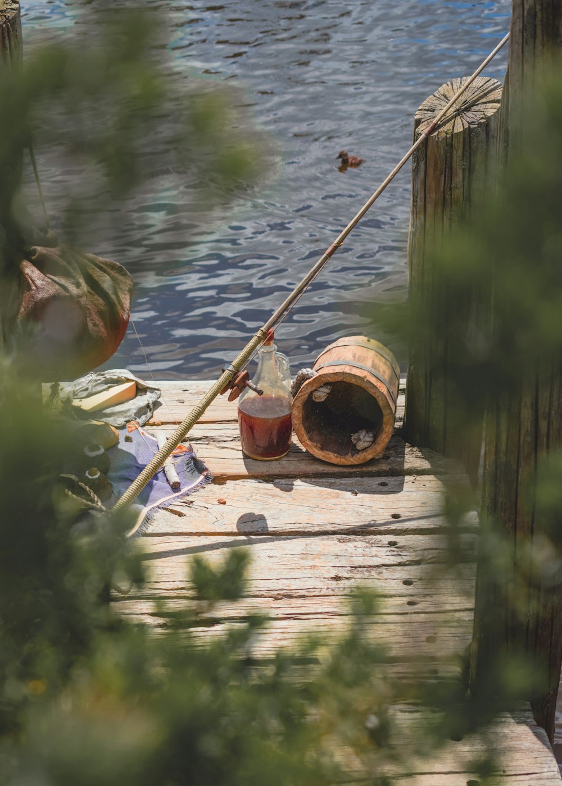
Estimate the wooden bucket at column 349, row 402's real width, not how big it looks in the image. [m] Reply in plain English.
The estimated width of the wooden bucket at column 349, row 402 is 0.307 m.
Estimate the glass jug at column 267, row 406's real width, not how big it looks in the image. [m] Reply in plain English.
The estimated width of the glass jug at column 267, row 406 is 0.124 m.
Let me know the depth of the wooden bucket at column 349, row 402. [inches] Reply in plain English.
The wooden bucket at column 349, row 402 is at a depth of 132.4 in.
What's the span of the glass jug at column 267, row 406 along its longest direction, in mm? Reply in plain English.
The length of the glass jug at column 267, row 406 is about 301 mm.
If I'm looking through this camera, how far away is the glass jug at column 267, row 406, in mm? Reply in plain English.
The glass jug at column 267, row 406 lies at roughly 3217 mm from the camera.
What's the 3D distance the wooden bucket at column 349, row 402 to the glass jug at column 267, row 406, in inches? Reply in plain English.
The direct distance between the wooden bucket at column 349, row 402 and the glass jug at column 267, row 406 works out to 9.8 in.
